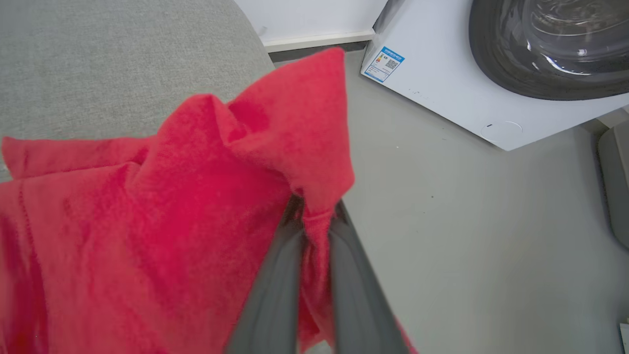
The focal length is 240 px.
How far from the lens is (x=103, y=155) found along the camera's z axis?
0.168 m

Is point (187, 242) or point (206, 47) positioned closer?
point (187, 242)

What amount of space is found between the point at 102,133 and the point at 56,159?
3.3 centimetres

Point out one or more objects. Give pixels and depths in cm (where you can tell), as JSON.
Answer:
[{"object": "white washing machine", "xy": [491, 79]}, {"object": "garment", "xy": [162, 207], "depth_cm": 15.2}, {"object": "grey floor", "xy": [467, 221]}]

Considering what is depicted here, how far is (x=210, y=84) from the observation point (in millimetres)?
219

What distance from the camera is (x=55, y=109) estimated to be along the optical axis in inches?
6.51

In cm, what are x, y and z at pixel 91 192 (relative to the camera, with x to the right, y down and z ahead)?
(-14.7, 1.2, 15.4)

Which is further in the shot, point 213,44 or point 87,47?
point 213,44

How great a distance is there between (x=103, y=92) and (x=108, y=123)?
29mm

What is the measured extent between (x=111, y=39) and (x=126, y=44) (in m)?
0.013

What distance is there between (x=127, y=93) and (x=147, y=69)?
0.029 m

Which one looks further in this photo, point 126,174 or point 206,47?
point 206,47

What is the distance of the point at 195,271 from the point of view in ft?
0.473

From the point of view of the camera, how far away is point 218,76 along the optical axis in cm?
22.6

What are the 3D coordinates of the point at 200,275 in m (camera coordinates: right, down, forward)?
(-0.068, 0.060, 0.142)

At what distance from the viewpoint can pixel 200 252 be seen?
14.5 cm

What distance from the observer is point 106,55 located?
0.632 ft

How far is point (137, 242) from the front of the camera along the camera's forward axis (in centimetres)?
15.0
